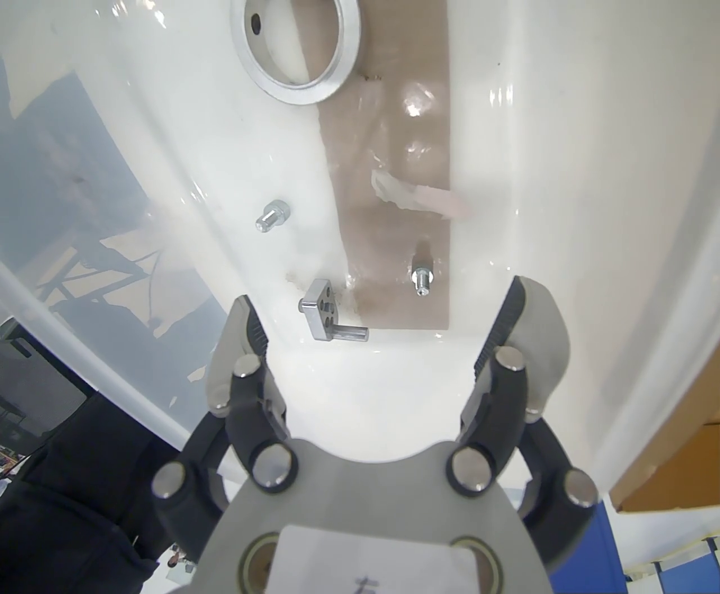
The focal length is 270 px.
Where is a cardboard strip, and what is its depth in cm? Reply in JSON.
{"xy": [388, 118], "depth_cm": 11.8}
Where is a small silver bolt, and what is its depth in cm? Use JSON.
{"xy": [276, 213], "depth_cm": 14.6}
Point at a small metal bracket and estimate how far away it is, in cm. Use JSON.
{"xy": [318, 306], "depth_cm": 15.9}
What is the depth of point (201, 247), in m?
0.178
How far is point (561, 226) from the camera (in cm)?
13.6
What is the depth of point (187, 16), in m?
0.102
